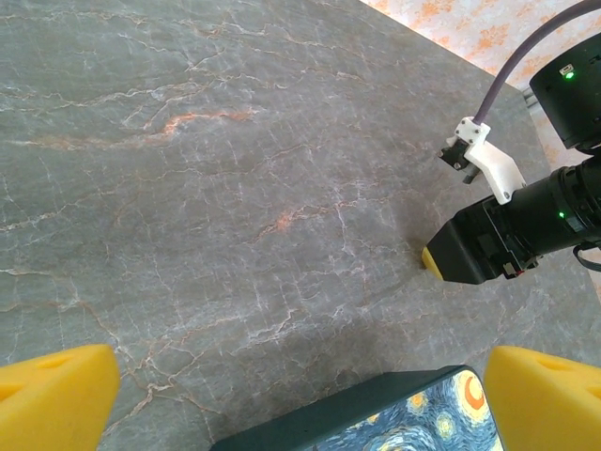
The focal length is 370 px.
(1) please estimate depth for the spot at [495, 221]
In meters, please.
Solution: ~0.295 m
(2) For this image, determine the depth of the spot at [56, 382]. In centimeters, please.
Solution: ~7.3 cm
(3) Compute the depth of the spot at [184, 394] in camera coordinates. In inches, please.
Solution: ~8.6 in
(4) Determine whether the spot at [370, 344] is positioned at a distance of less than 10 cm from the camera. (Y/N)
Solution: N
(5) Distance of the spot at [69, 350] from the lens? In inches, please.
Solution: ~3.4 in
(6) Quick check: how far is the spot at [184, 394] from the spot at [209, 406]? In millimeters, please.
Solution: ~18 mm
